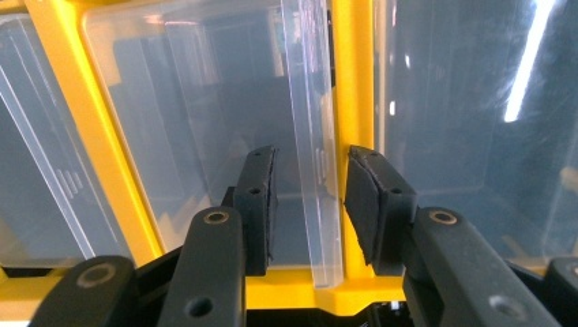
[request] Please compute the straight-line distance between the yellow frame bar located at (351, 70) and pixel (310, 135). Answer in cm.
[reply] About 2.5 centimeters
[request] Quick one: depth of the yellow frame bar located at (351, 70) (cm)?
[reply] About 9.4 centimeters
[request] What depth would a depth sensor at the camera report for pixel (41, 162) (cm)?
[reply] About 10.8 centimeters
